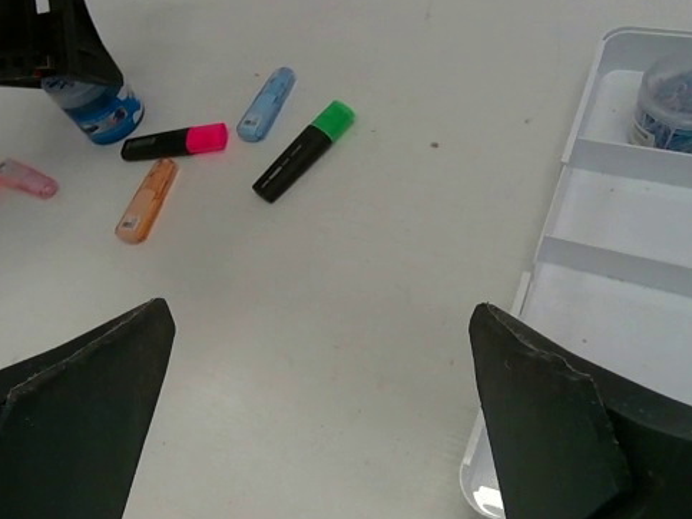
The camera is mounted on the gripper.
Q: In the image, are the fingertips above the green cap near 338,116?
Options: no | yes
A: no
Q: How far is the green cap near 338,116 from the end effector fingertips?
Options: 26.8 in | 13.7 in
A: 13.7 in
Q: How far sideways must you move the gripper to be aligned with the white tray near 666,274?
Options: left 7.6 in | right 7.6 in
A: right 7.6 in
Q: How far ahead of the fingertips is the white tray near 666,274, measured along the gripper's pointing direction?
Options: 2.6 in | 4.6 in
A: 4.6 in
